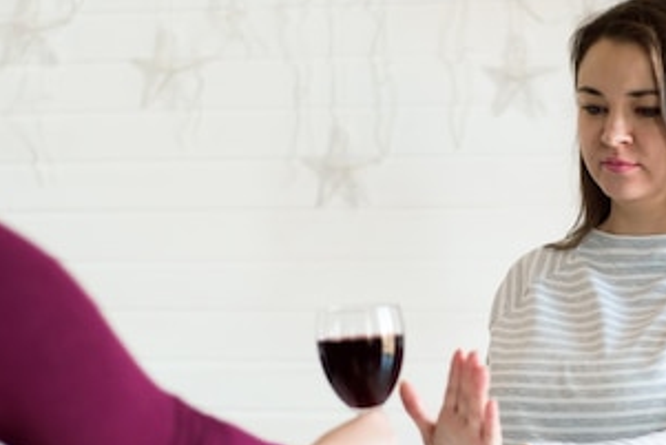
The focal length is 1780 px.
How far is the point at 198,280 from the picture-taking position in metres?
4.00

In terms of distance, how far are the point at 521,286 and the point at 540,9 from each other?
4.90ft

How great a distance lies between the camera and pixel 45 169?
4.09 metres

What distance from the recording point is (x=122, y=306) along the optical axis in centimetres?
405

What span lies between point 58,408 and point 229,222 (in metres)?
2.84

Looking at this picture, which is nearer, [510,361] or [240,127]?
[510,361]

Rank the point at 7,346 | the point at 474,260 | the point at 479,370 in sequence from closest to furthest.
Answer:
the point at 7,346 < the point at 479,370 < the point at 474,260

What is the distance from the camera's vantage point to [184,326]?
13.2ft

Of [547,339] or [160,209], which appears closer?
[547,339]

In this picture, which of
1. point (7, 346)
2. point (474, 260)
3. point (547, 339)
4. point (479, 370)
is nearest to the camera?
point (7, 346)

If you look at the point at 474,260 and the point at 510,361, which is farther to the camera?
the point at 474,260

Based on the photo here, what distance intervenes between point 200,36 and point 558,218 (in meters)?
0.90

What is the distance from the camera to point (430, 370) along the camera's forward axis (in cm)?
383

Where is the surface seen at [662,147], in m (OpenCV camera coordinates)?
(0.42, -0.10, 2.26)

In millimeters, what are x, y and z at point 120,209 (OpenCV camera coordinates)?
(-479, -30, 4046)

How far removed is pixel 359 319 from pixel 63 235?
234cm

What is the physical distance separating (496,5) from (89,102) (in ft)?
3.14

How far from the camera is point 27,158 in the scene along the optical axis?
4.10 metres

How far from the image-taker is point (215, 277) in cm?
399

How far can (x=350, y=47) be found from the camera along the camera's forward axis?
3.89 meters

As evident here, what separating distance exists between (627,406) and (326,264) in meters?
1.84

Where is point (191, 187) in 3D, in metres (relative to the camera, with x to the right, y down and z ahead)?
(-0.32, -0.08, 3.99)

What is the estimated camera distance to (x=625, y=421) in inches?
82.5
